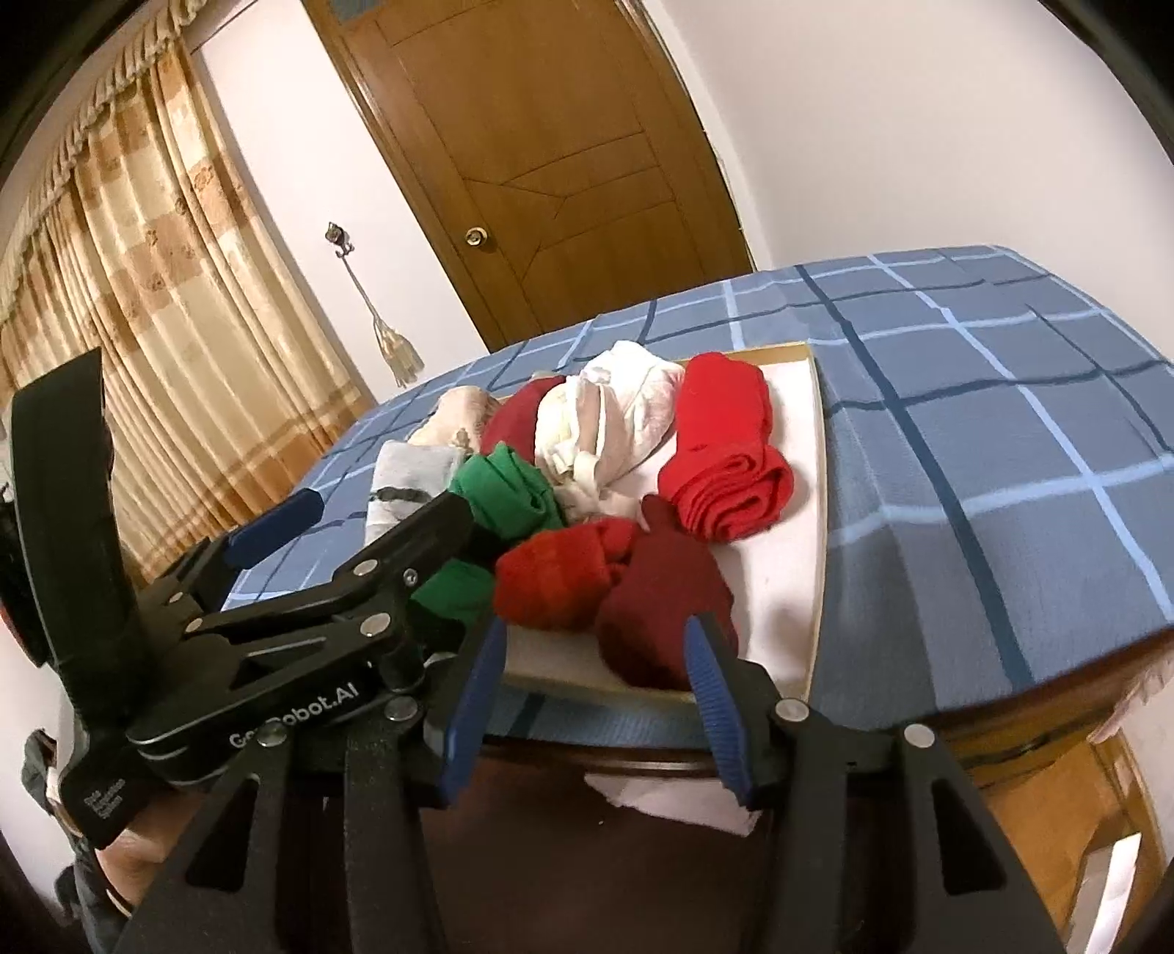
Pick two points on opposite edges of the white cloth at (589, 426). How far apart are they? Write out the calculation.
Real span: about 7.8 cm
Endpoints: (539, 406), (651, 452)
Apparent span = sqrt((651 - 539)^2 + (452 - 406)^2) = 121 px
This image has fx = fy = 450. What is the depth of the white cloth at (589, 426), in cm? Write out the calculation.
Depth = focal length * real span / apparent span = 450 * 7.8 / 121 = 29.0 cm
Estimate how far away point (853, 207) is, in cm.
69.0
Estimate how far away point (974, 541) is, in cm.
14.9
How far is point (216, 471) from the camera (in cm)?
128.2
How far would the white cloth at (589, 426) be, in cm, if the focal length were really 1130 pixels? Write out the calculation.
Depth = focal length * real span / apparent span = 1130 * 7.8 / 121 = 72.8 cm
